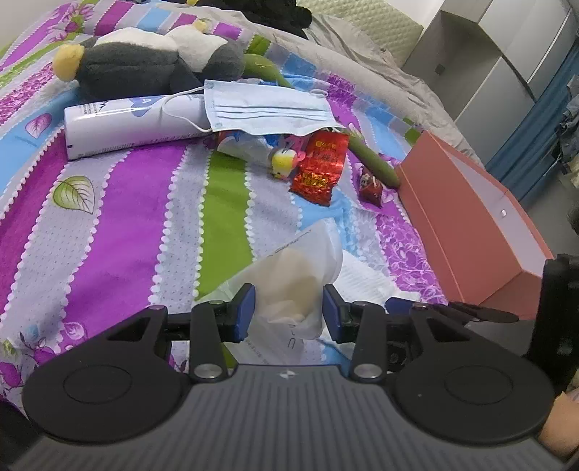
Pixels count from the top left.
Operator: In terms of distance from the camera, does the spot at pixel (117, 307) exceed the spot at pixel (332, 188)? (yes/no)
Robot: No
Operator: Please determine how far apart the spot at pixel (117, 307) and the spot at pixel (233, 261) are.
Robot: 10.6 centimeters
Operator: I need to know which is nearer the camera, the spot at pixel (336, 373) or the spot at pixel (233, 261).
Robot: The spot at pixel (336, 373)
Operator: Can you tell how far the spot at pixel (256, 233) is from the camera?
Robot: 26.3 centimeters
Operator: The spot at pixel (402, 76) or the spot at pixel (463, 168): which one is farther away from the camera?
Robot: The spot at pixel (402, 76)
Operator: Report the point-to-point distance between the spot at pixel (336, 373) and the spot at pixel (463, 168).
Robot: 56.8 centimeters
